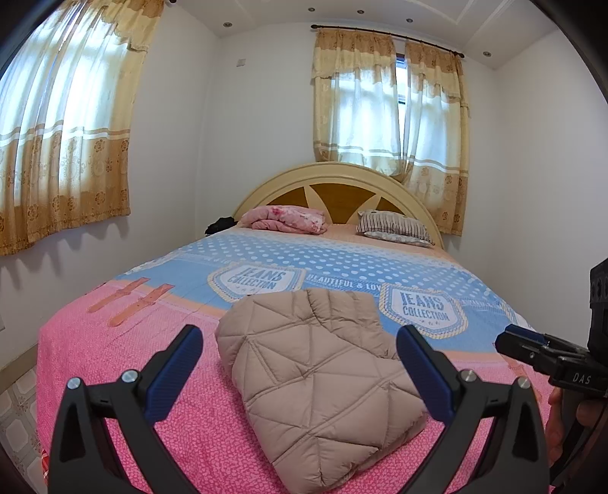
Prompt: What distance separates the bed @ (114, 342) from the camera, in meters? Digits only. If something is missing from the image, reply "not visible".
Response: 0.37

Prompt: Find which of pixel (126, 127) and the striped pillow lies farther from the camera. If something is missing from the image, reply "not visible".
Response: striped pillow

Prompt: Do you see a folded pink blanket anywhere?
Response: yes

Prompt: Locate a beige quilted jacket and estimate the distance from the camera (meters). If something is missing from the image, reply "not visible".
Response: (319, 376), 0.26m

